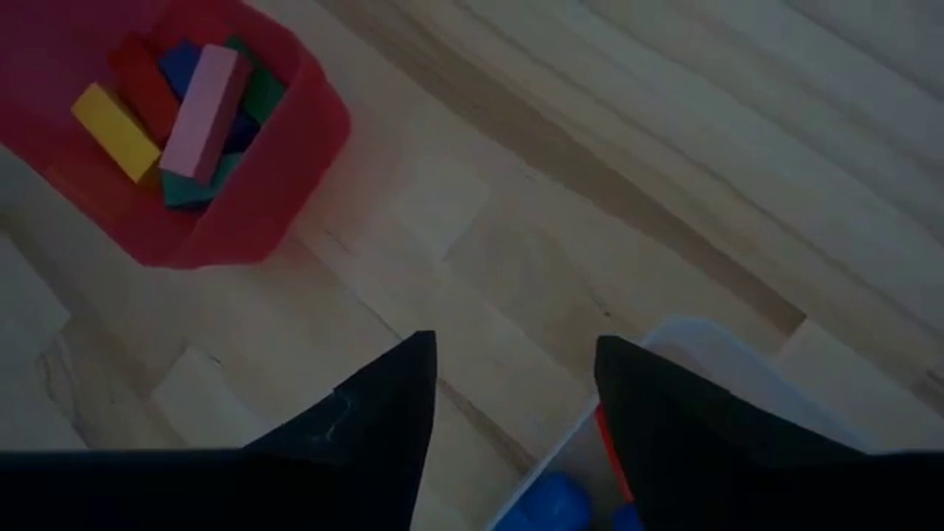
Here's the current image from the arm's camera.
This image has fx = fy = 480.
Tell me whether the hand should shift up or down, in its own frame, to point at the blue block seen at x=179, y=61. up
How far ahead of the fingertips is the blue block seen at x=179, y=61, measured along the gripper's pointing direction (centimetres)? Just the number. 21.6
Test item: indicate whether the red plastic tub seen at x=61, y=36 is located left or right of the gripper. left
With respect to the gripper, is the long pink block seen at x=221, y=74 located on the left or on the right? left
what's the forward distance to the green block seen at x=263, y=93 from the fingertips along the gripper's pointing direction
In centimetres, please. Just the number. 19.4
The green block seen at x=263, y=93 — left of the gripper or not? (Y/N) Y
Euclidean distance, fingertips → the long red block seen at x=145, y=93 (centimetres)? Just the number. 30.7
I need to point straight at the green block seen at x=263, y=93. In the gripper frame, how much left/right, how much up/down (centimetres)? 13.3 left and 5.4 up
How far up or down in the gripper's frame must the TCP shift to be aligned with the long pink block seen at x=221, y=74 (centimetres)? 6.4 up
